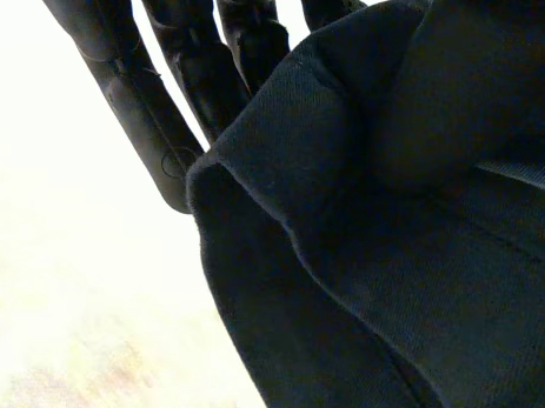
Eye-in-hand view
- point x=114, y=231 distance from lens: 0.606m
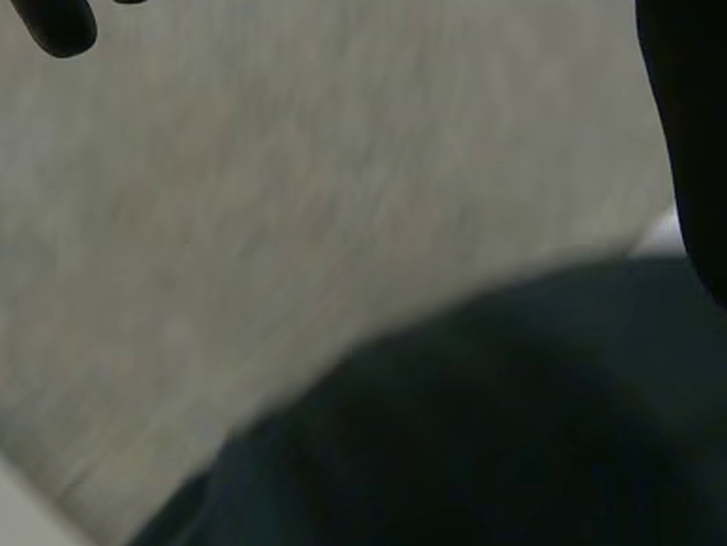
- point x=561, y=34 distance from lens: 0.527m
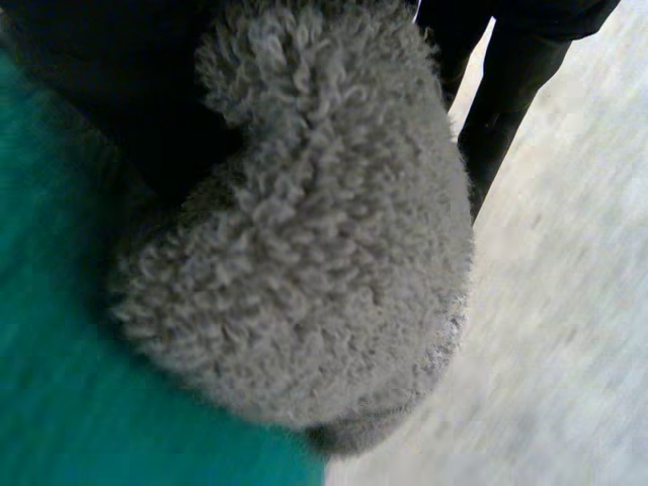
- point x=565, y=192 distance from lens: 0.485m
